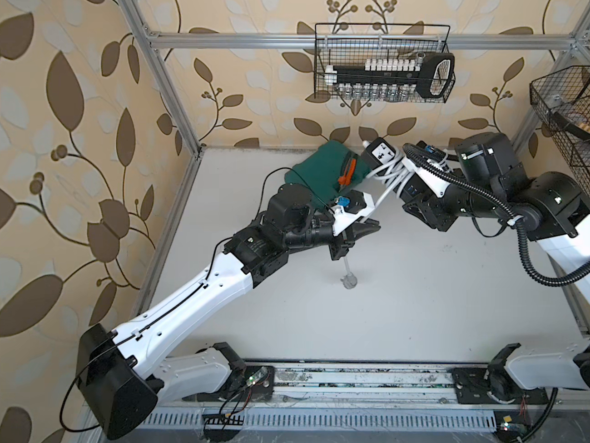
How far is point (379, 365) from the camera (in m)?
0.782
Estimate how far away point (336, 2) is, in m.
0.871
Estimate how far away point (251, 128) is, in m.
1.201
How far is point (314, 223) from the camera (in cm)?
59.2
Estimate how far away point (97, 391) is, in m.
0.424
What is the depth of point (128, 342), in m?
0.411
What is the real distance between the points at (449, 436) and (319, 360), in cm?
31.2
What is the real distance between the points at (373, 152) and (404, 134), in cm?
63.4
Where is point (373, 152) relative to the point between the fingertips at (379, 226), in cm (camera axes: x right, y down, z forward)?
-1.6, -14.3, -3.4
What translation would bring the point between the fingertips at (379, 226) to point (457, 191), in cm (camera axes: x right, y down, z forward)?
10.5, -7.3, -13.2
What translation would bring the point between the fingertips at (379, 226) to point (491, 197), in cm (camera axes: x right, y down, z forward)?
10.8, -6.8, -23.9
